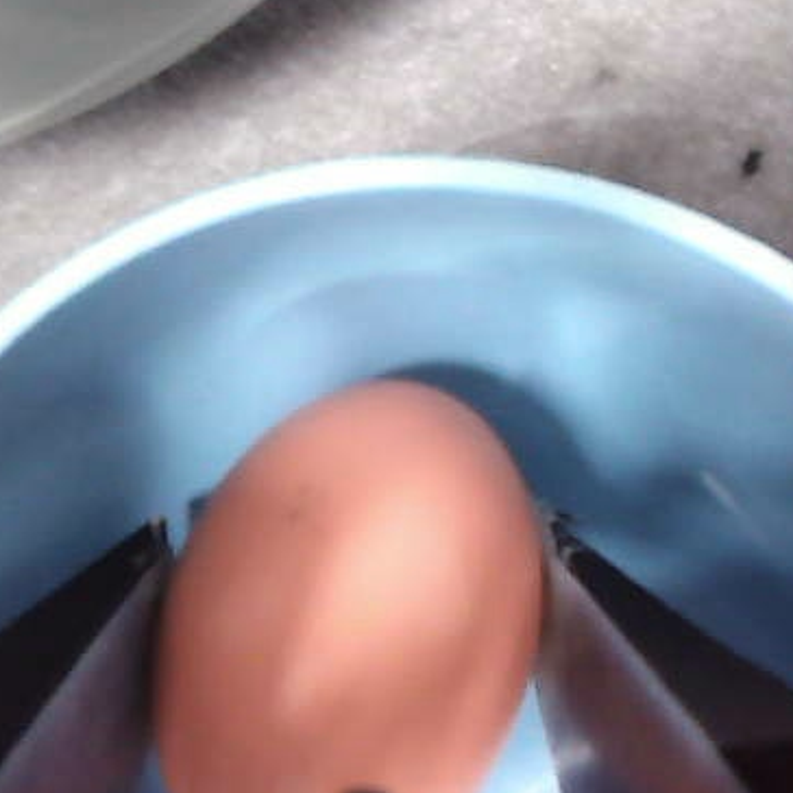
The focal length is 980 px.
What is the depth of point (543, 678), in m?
0.118
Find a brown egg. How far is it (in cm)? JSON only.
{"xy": [349, 628], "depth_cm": 9.8}
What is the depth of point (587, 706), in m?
0.106
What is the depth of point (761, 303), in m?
0.090
